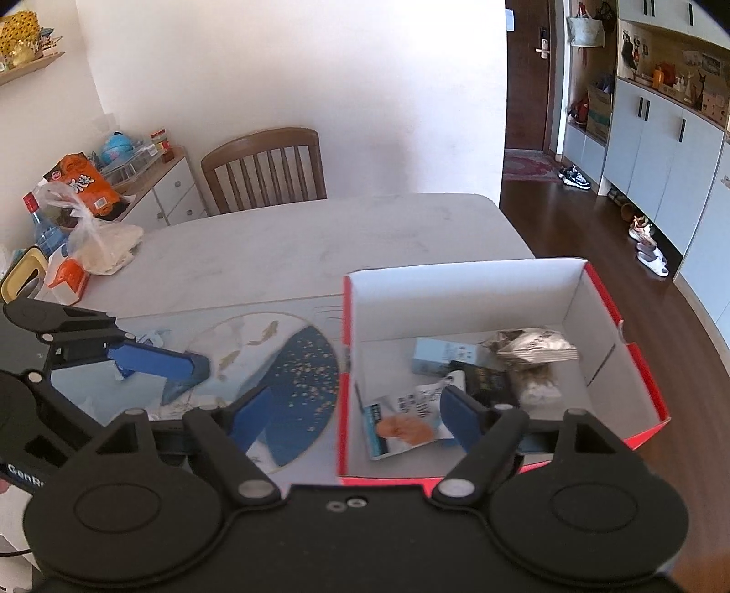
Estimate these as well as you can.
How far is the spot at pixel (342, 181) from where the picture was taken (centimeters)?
124.3

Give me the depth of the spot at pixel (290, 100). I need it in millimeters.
1013

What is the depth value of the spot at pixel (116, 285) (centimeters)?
55.5

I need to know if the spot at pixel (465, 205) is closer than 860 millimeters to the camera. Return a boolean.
true

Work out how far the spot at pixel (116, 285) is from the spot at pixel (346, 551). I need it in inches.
27.7

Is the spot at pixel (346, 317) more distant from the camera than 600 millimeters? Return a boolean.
false

